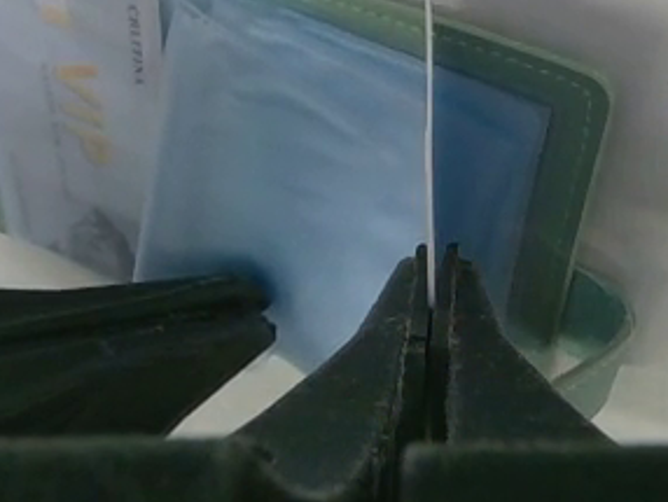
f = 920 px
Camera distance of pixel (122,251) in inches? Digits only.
9.7

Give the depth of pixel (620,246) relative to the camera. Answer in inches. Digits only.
6.4

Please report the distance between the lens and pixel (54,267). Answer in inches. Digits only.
10.6

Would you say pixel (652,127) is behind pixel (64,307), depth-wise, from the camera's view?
No

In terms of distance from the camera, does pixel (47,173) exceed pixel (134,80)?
Yes

